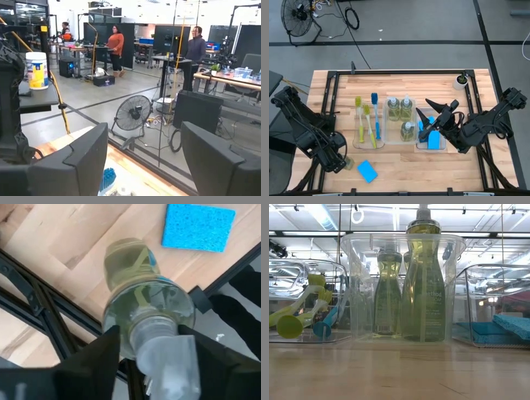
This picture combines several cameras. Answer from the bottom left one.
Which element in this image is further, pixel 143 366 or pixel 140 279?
pixel 140 279

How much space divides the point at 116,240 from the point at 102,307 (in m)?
0.12

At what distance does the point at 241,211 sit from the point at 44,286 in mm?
336

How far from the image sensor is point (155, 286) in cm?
11.9

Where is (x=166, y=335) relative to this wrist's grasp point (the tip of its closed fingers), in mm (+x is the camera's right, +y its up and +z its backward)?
(7, 2, 15)

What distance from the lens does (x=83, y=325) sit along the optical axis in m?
0.32

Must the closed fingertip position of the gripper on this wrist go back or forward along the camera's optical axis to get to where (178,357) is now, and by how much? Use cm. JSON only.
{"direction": "back", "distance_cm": 3.1}

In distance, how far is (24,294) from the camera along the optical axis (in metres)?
0.26

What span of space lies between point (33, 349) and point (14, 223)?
227mm

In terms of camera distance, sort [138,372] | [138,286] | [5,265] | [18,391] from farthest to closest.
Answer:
[138,372] → [5,265] → [138,286] → [18,391]

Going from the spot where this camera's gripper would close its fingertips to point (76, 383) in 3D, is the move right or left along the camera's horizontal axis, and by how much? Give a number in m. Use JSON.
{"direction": "left", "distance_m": 0.026}

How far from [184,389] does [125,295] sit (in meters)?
0.07

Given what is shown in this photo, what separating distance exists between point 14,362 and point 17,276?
20.2 centimetres

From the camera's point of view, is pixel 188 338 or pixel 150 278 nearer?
pixel 188 338

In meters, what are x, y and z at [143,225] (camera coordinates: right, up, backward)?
(0.021, 0.118, -0.271)

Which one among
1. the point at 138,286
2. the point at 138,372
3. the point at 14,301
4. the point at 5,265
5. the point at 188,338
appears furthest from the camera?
the point at 138,372

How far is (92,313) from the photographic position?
0.33m

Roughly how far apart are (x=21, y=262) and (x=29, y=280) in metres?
0.04

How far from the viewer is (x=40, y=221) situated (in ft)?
0.83

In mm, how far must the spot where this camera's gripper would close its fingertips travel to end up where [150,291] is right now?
29

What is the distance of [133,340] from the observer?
107 millimetres

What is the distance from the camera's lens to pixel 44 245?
0.879 ft

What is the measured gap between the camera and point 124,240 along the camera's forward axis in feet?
0.91

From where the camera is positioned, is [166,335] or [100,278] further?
[100,278]

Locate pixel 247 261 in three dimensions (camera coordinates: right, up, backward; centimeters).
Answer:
(21.7, 7.4, -32.0)

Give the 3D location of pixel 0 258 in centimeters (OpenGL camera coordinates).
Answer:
(-18.0, 6.1, -24.7)

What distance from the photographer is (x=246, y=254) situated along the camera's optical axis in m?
0.31
